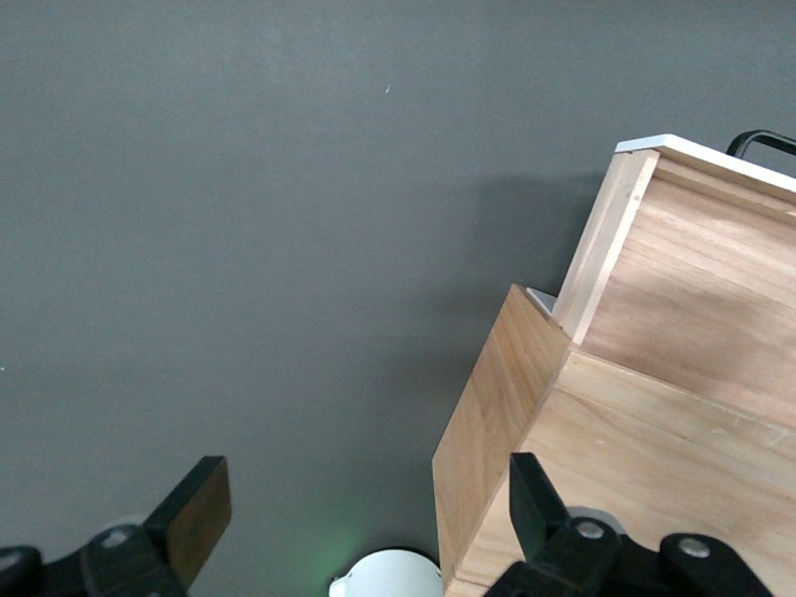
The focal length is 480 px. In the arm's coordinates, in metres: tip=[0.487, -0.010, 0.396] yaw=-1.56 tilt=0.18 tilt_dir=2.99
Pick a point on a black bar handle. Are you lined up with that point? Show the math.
Black bar handle: pixel (761, 136)
Where the gripper would land: (402, 265)
Offset right in the picture: about 0.288 m
Offset up in the picture: about 0.126 m
Picture right, in the arm's axes = (cos(yaw), sin(yaw)) = (cos(-1.56), sin(-1.56)) = (0.011, -1.000)
Picture up, in the arm's axes = (-sin(yaw), cos(yaw)) = (1.000, 0.011)
Move = offset right * picture right + offset up * picture up = 0.288 * (0.011, -1.000) + 0.126 * (1.000, 0.011) = (0.129, -0.287) m
New position = tip + move = (0.487, -0.010) + (0.129, -0.287) = (0.616, -0.297) m
Length of the move = sqrt(0.129^2 + (-0.287)^2) = 0.315 m
Lined up (within 0.02 m)? 0.315 >= 0.02, so no
